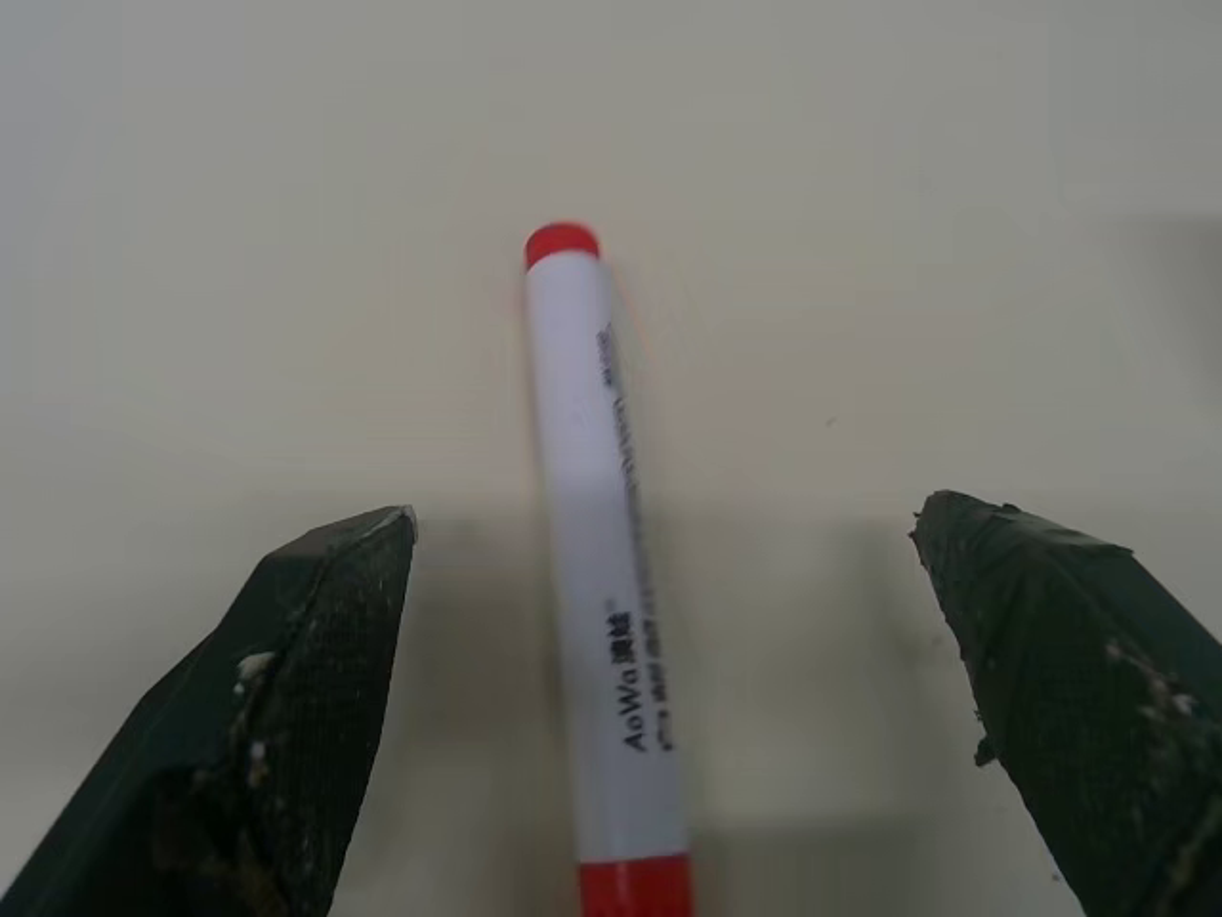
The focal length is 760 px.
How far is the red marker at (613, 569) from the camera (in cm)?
10.9
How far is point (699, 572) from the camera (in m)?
0.120
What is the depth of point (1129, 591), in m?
0.069
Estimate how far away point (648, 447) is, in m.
0.129
